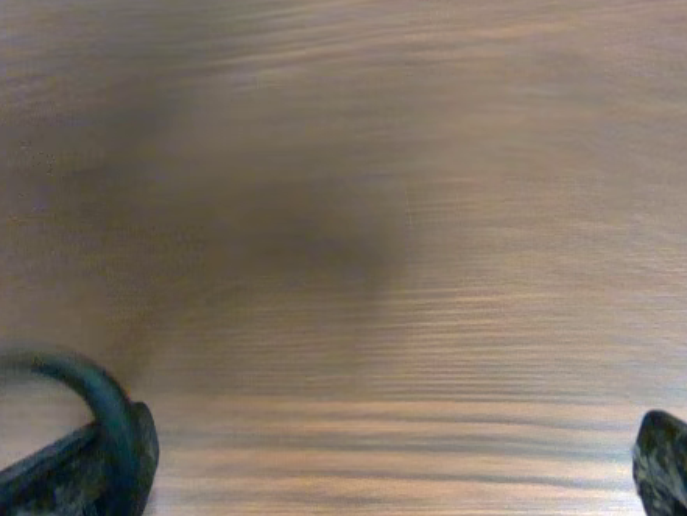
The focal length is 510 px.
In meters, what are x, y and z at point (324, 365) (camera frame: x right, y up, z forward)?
(-0.007, -0.042, 0.200)

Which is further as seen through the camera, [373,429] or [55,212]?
[55,212]

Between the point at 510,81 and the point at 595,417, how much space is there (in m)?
0.136

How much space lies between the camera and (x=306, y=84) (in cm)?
22.4

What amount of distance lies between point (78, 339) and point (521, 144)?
0.201 meters

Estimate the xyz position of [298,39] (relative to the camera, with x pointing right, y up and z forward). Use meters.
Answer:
(-0.020, 0.098, 0.229)

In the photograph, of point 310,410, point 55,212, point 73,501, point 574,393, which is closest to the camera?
point 73,501

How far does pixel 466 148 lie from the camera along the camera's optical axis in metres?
0.202

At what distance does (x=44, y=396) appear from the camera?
22.5 centimetres

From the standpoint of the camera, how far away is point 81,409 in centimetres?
22.0

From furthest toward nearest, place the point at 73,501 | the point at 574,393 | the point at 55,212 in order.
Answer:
1. the point at 55,212
2. the point at 574,393
3. the point at 73,501

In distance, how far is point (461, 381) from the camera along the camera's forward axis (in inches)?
7.35

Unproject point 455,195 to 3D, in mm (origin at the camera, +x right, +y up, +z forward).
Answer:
(45, 25, 200)

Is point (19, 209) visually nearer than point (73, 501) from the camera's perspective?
No

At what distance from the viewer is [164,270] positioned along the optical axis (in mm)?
223

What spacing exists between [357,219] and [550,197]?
77 mm

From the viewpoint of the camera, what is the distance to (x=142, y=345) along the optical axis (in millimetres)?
219

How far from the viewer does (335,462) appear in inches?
7.56

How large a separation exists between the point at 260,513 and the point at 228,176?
13.6 cm

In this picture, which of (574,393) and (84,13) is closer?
(574,393)

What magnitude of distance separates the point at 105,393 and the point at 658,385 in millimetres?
216

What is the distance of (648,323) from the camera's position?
0.174 meters

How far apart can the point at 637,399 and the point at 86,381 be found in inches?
8.56
